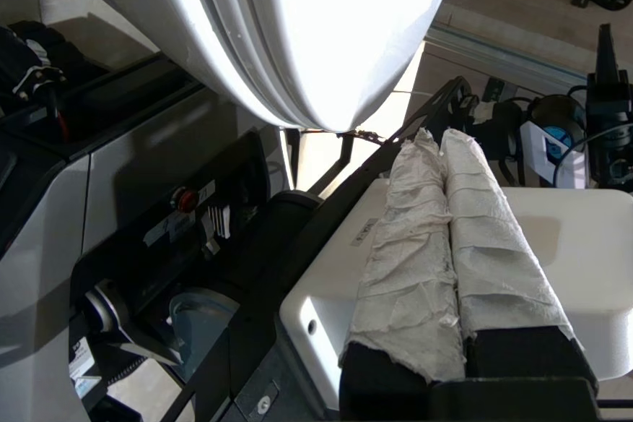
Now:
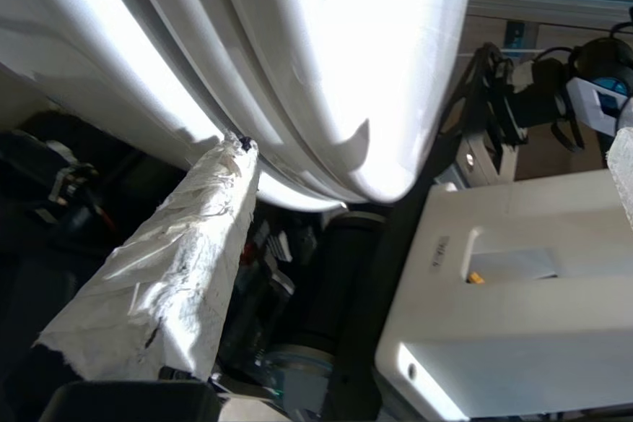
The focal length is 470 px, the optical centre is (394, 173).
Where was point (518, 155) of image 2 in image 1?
hidden
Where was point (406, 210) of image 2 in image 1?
[346, 193]
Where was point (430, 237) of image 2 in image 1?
[361, 217]
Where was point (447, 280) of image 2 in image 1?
[364, 254]
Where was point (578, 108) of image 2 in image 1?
[527, 151]
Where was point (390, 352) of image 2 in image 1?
[295, 303]
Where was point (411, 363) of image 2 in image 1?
[313, 320]
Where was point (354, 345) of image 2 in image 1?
[264, 294]
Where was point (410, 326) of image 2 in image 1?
[320, 285]
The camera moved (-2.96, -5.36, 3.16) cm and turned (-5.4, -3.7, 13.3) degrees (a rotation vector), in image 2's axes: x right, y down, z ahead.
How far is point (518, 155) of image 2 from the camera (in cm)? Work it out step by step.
Match in image 1: hidden, so can't triangulate
Estimated depth ≈ 65.4 cm
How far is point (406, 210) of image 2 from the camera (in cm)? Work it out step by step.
Match in image 1: (346, 193)
Lens distortion: small
With the camera's turn undone = (346, 193) rotated by (5.4, 3.7, -13.3) degrees = (377, 156)
Shift in y = 156 - 210 = -54 px
Pixels from centre = 156 - 173 = -17 px
Depth = (focal length · move down - pixels from centre · move ahead) / shift = (470 · (-5.36) - (-17) · 3.16) / (-54) = (-2519.2 - (-53.72)) / (-54) = -2465.48 / (-54) = 45.7 cm
